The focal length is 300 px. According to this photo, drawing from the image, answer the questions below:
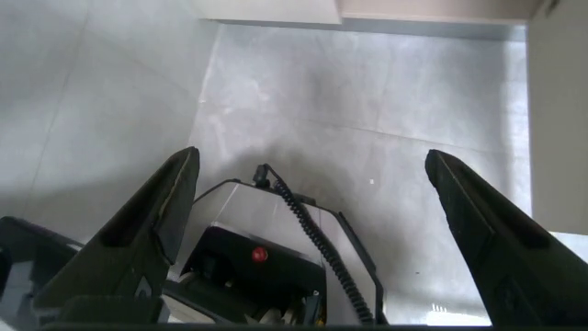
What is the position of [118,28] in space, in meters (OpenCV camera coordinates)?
(-0.385, -0.298, 0.663)

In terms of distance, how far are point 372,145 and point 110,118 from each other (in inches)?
24.62

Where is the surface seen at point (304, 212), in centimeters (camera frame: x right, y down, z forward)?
(2.1, 8.5, 52.7)

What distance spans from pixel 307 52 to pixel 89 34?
51.8 centimetres

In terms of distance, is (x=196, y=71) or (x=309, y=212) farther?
(x=196, y=71)

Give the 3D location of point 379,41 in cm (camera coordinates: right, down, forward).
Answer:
(22.9, -32.1, 79.2)

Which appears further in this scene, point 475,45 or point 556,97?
point 475,45

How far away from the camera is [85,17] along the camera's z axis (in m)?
0.601

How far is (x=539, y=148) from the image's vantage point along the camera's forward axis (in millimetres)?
486

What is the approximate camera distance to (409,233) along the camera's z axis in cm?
69.4

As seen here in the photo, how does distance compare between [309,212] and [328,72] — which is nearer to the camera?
[309,212]

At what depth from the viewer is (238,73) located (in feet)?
3.023

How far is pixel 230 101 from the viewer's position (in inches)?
36.22

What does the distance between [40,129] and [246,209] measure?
0.421 meters

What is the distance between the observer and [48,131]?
585 mm

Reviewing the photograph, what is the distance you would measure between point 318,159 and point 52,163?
23.01 inches

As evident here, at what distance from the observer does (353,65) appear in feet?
2.646

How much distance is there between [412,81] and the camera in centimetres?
75.0

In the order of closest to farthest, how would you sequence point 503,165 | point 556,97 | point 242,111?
1. point 556,97
2. point 503,165
3. point 242,111

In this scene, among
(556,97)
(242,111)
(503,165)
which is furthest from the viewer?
(242,111)

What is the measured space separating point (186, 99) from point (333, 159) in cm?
47.5

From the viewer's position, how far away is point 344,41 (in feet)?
2.695

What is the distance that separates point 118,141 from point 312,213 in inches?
20.29
